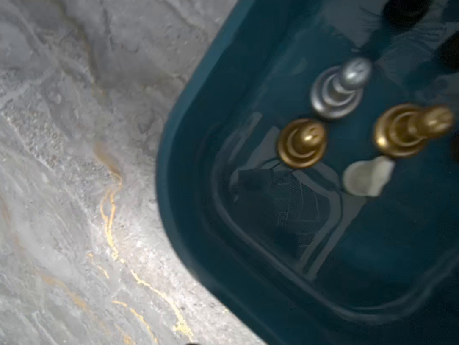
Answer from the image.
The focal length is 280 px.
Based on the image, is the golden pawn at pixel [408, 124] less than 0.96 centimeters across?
no

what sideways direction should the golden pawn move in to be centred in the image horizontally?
left

